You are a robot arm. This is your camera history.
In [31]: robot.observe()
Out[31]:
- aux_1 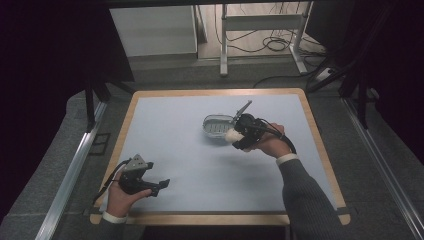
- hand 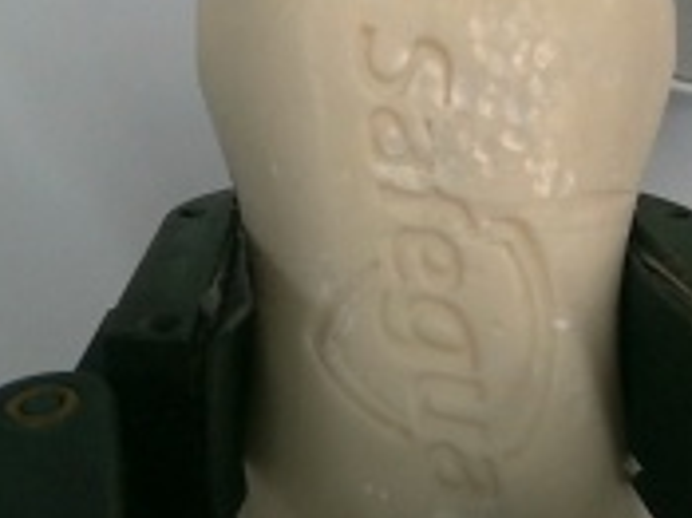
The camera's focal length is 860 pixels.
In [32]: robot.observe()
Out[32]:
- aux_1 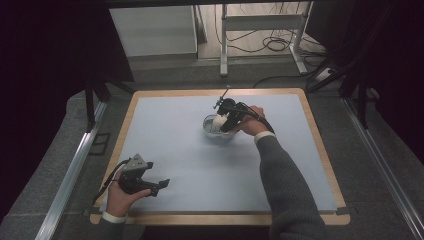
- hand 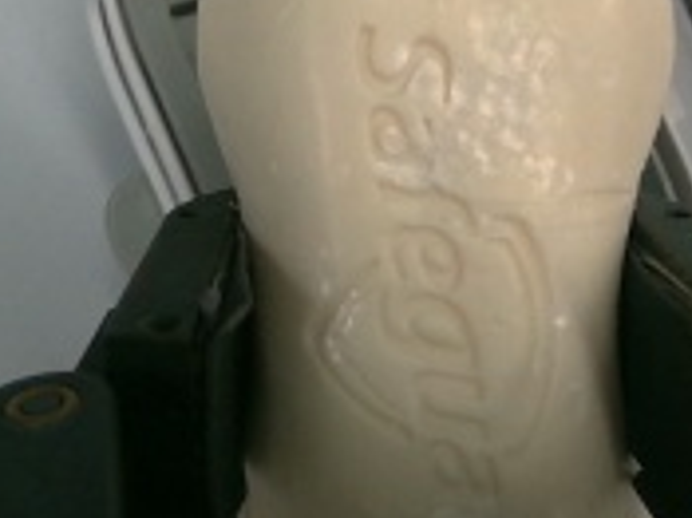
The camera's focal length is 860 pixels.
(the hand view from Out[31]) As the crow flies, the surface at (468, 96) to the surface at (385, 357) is 0.026 meters.
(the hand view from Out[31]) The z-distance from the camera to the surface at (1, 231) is 0.194 meters.
